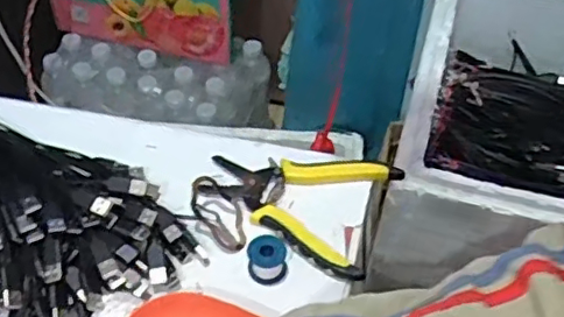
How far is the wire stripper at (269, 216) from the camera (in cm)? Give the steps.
Opposite edges: (191, 203), (403, 172)
Real span: about 17.8 cm
Span in the image = sqrt((403 - 191)^2 + (203 - 172)^2) = 214 px
Focal length: about 680 px
Distance from the camera = focal length * real span / span in the image = 680 * 17.8 / 214 = 56.6 cm
